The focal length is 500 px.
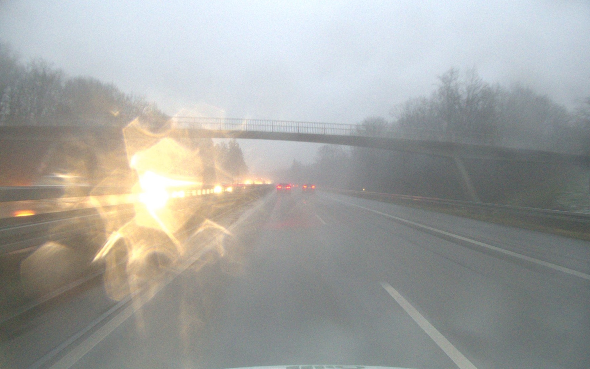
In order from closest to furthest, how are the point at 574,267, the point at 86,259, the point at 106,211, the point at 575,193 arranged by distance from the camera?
the point at 86,259
the point at 574,267
the point at 106,211
the point at 575,193

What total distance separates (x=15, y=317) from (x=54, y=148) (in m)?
41.9

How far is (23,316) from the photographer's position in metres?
5.29

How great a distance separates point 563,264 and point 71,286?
356 inches

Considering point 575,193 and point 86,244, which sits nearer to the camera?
point 86,244

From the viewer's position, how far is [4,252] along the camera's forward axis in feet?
21.2

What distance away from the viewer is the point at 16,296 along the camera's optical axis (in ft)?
19.0

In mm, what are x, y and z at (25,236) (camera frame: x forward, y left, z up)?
(7036, 3891, -744)

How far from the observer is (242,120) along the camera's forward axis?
138ft

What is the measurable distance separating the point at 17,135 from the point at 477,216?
1485 inches

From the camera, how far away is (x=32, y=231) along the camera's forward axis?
7328 millimetres

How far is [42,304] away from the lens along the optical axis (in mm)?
5810

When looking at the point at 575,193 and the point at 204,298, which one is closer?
the point at 204,298

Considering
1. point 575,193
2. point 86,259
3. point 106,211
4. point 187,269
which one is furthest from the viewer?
point 575,193

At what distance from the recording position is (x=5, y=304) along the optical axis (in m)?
5.24

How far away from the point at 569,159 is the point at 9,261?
1821 inches

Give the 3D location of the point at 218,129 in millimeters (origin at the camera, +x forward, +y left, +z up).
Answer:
(42131, 6861, 4193)

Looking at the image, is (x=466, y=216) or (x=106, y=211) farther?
(x=466, y=216)

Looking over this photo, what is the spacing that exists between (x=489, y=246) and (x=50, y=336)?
11.1 m

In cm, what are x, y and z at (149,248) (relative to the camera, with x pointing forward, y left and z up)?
(1071, 324, -138)

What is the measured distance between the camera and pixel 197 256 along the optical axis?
10441mm

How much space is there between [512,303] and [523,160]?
134 feet

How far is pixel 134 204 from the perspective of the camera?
44.6 ft
